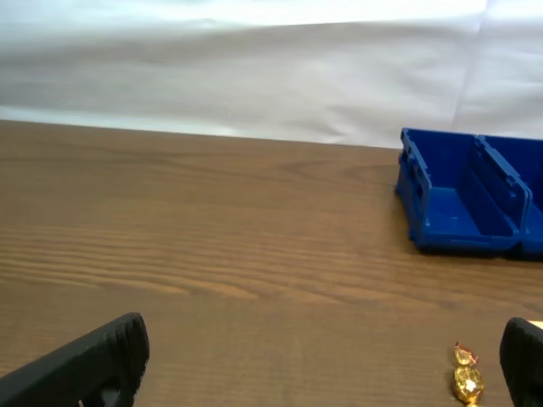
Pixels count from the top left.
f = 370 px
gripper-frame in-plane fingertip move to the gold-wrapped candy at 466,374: 10 centimetres to the right / 15 centimetres down.
